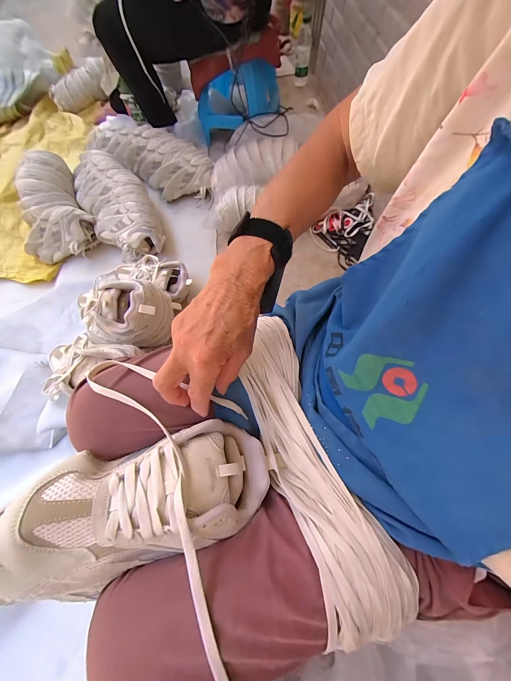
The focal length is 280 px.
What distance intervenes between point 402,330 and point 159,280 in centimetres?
67.5

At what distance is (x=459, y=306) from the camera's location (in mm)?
175

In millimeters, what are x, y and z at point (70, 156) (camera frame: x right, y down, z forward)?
(-814, -812, 1216)

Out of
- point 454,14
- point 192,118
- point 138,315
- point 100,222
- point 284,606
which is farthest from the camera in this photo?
point 192,118

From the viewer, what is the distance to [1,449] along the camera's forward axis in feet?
2.163

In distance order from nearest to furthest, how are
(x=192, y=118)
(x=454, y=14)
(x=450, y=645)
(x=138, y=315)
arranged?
(x=454, y=14) → (x=450, y=645) → (x=138, y=315) → (x=192, y=118)

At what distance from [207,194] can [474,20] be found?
1031 mm

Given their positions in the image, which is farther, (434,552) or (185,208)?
(185,208)

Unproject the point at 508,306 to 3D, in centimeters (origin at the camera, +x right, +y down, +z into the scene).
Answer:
(14.1, -1.9, 15.4)

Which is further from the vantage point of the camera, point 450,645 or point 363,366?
point 450,645

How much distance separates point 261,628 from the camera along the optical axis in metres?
0.216

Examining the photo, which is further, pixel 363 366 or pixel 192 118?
pixel 192 118

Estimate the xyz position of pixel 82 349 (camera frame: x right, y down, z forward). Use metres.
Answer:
(-0.299, 0.015, 0.478)

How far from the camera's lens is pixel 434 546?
0.242 metres

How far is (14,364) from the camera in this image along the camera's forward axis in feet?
2.556

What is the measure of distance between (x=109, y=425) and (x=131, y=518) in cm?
8.6

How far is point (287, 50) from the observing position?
1601 mm

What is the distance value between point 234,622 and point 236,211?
0.901 metres

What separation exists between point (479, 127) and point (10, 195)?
58.60 inches

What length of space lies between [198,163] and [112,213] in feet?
1.144

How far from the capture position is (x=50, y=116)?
4.476 ft

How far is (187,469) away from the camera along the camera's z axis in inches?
9.64

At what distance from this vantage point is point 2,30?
1.306 m
